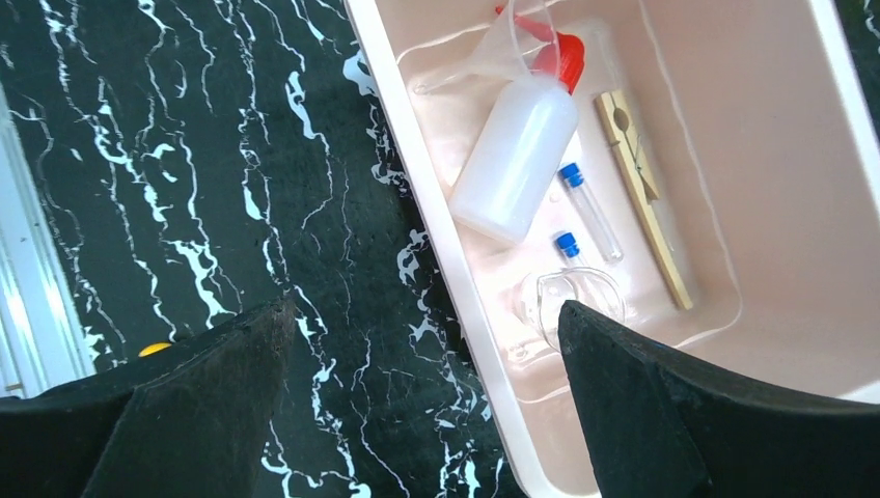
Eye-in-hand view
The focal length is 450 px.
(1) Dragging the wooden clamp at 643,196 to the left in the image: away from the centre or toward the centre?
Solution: Toward the centre
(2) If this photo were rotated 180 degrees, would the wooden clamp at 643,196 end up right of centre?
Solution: No
